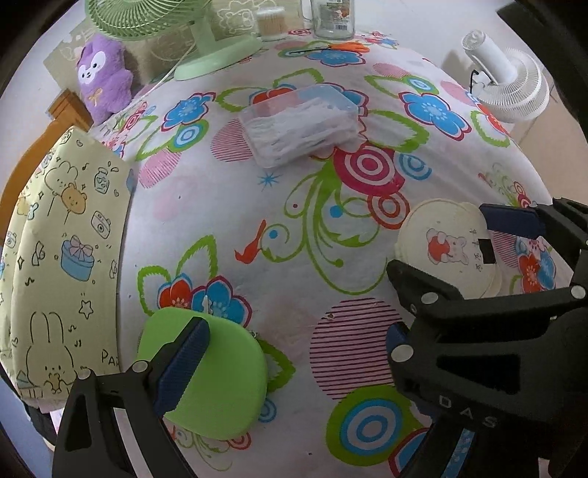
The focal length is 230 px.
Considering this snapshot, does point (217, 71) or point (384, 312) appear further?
point (217, 71)

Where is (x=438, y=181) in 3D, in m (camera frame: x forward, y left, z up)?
(0.141, -0.109, 0.058)

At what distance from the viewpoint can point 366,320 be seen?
0.118m

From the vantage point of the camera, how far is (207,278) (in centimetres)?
13.7

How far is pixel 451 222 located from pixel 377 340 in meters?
0.089

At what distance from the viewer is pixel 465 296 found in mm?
105

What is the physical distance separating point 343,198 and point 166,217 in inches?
5.40

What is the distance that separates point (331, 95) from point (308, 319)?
20.6cm

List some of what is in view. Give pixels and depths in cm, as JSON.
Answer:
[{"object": "green rounded plastic case", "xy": [217, 371], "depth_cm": 10.4}, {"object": "floral-cloth counter", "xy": [294, 228], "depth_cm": 14.1}]

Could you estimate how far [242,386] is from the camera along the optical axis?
9.9 centimetres

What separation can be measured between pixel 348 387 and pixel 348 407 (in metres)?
0.013

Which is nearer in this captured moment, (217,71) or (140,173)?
(140,173)

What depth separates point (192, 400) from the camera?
0.099 metres

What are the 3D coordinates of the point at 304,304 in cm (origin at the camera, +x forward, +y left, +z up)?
(12.6, -0.4, -2.7)

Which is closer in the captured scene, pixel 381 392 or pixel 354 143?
pixel 381 392

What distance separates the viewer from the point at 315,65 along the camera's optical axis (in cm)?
21.9

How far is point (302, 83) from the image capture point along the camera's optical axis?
0.202m

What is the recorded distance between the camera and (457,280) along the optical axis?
0.109 m
